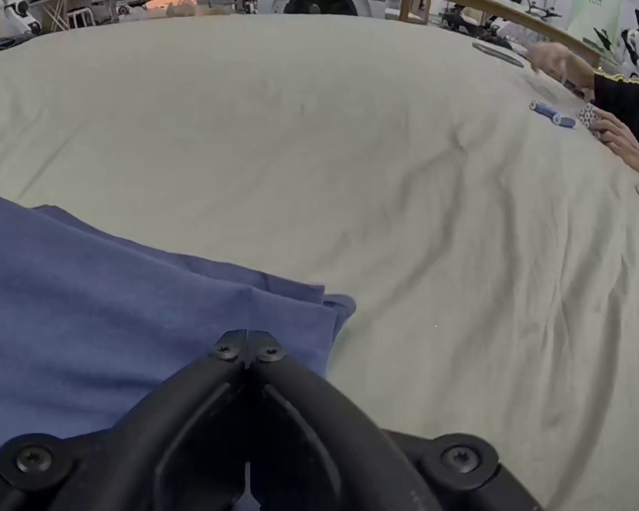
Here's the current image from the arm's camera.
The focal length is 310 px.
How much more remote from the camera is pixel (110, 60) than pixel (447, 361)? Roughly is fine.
20 cm.
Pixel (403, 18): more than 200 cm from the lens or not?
No.
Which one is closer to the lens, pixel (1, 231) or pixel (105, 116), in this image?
Pixel (1, 231).
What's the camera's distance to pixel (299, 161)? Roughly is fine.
23 cm.
